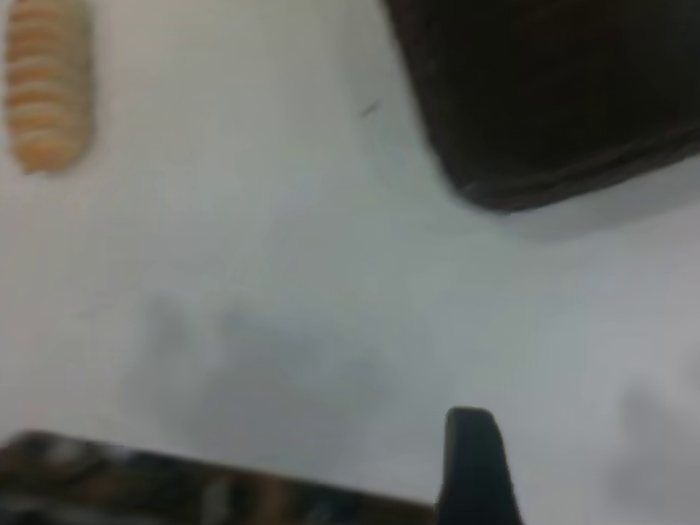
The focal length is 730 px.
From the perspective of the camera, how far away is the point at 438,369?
0.436 meters

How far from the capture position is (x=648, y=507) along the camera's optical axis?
381 millimetres

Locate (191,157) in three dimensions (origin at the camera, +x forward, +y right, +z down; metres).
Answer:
(0.528, -0.113, -0.075)

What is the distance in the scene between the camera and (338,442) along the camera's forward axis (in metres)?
0.455

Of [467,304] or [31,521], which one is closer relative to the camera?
[467,304]

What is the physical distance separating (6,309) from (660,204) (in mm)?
475

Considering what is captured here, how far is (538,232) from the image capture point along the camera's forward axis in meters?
0.426

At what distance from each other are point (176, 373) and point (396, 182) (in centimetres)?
20.1

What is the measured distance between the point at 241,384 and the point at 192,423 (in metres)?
0.046

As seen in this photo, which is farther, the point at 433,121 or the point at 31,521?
the point at 31,521

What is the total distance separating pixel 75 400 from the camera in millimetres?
541

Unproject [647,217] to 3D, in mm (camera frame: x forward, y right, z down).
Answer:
(405, 162, -24)

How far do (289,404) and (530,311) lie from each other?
0.539ft

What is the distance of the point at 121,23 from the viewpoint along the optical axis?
0.571m

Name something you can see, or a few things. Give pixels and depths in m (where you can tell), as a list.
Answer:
- worktop (332, 283): 0.471 m
- long bread (48, 74): 0.543 m
- black basket (563, 92)

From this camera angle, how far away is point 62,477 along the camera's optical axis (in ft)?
1.750

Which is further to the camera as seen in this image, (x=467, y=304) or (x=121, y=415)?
(x=121, y=415)

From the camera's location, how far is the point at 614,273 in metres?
0.406
